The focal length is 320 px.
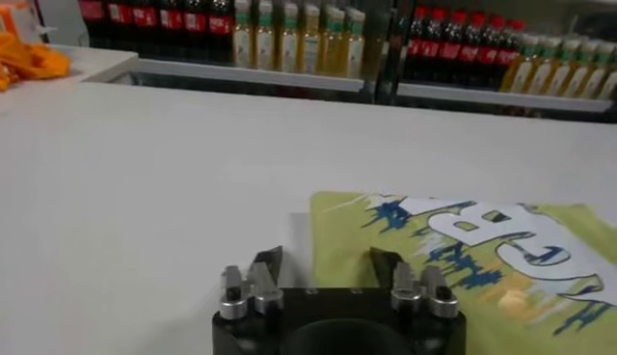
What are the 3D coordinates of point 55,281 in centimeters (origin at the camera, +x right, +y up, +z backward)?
(-16.1, -6.2, -20.0)

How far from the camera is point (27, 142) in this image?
0.338m

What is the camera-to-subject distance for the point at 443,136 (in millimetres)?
498

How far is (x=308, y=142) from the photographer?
0.421 metres

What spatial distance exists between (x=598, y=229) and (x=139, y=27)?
1116 millimetres

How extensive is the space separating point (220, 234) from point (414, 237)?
16.0 centimetres

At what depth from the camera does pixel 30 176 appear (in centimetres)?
28.8

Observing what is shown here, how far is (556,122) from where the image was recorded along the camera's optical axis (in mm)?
637

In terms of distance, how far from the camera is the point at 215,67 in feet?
3.226

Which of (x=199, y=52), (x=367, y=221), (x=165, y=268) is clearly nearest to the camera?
(x=165, y=268)

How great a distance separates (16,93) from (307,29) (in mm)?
765

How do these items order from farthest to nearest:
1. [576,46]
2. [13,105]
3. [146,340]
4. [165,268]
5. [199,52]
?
[576,46] > [199,52] > [13,105] > [165,268] > [146,340]

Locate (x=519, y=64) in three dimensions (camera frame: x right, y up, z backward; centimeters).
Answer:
(74.6, 41.8, -111.7)

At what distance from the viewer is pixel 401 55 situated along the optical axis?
0.954 m

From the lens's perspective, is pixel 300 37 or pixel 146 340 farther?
pixel 300 37

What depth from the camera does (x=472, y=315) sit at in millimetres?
206

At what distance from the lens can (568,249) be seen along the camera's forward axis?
0.900 feet

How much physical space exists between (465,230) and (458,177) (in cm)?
12.7

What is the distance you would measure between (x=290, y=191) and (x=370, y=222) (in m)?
0.086

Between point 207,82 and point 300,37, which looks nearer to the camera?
point 300,37

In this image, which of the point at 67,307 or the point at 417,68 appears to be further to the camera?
the point at 417,68

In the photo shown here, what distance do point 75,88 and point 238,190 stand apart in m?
0.376

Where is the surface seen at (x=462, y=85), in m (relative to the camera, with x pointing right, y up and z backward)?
(0.550, 0.347, -1.132)
